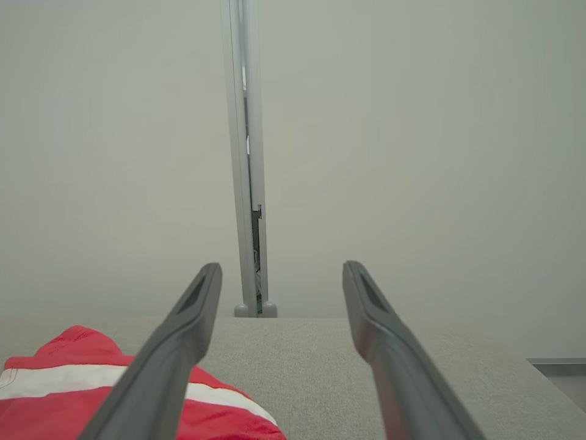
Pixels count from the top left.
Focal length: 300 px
### Are the camera and the spot at pixel <118, 330> separated by more than 30 centimeters?
yep

### How far from the camera would you say the spot at pixel <453, 251> is? In centimetres, please.
It's about 73.7 centimeters away.

### With the garment at pixel <47, 396> as zero, what's the depth of the spot at pixel <560, 129>? In centimetres, please.
Roughly 44.5 centimeters farther from the camera.

### Estimate the distance between the camera and the spot at pixel <487, 310>. In centimetres, please.
I'd say 76.5 centimeters.

### Determine the distance from the spot at pixel <77, 291> to the garment at pixel <47, 396>. In centimetres, please.
I'd say 64.0 centimeters.

### Range to the spot at pixel <77, 291>? In centimetres, please.
The depth is 75.7 centimeters.

### Camera-to-spot at pixel <420, 306> range? In centimetres, please.
Approximately 76.9 centimeters.

